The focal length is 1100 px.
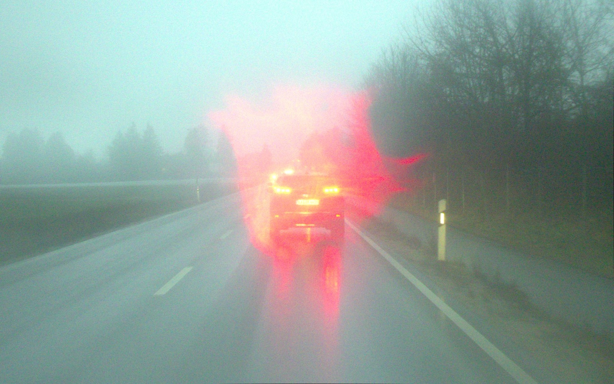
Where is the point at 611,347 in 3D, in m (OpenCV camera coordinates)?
(2.87, 1.48, 10.27)

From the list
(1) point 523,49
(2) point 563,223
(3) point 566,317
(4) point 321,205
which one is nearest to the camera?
(3) point 566,317

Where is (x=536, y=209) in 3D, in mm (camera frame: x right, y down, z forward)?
(7892, 728, 37280)

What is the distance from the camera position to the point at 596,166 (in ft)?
114

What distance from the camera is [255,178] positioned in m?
24.6

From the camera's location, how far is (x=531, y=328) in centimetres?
1162

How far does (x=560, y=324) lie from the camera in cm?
1222

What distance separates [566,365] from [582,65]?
103 ft

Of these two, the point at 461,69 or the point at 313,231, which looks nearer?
the point at 313,231

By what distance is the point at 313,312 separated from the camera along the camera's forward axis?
24466 mm

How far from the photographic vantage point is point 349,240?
24497 millimetres

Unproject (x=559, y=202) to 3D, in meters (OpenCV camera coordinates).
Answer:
(8.57, 0.48, 36.84)

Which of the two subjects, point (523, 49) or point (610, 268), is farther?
point (523, 49)

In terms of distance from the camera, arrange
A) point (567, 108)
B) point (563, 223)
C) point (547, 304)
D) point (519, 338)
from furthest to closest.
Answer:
point (567, 108) → point (563, 223) → point (547, 304) → point (519, 338)

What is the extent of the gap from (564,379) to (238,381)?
106 inches

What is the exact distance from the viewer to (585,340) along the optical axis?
11.0 metres

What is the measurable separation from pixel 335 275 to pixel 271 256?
149cm

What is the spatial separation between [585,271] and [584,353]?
31.2 ft

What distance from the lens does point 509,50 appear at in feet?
171

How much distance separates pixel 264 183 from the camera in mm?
24443

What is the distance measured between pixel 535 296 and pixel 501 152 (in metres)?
28.9

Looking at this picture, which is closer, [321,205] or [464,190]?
[464,190]

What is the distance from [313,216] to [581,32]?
18.1 metres
